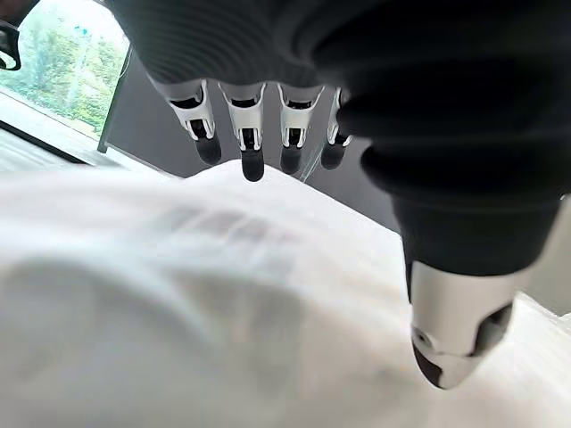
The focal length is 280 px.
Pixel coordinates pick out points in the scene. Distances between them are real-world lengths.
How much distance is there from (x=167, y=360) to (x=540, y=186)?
129mm

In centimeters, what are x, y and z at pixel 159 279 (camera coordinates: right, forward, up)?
(-6.8, 14.3, -2.5)

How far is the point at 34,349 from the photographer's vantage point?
98mm

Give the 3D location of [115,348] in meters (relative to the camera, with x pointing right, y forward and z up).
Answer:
(-0.069, 0.110, -0.047)

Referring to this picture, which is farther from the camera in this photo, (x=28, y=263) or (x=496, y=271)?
(x=28, y=263)

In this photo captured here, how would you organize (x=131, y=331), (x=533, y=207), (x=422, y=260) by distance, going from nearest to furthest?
(x=533, y=207), (x=422, y=260), (x=131, y=331)

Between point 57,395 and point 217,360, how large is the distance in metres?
0.054

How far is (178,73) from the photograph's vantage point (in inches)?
3.02

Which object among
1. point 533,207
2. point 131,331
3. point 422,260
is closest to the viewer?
point 533,207

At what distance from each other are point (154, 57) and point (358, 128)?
5.6cm

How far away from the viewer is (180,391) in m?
0.106

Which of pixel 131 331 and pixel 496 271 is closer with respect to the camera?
pixel 496 271

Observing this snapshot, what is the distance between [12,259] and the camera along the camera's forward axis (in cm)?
12.2

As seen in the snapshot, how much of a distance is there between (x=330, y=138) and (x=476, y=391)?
0.177 metres

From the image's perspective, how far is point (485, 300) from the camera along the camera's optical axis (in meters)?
0.074

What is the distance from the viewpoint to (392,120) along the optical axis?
0.175 ft

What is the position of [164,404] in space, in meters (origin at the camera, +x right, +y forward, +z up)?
(-0.046, 0.101, -0.063)

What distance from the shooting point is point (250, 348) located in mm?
133

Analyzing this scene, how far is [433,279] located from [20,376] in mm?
133

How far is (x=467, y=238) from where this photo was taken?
61mm

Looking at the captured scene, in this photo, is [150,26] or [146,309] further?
[146,309]

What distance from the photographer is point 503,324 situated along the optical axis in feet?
0.264
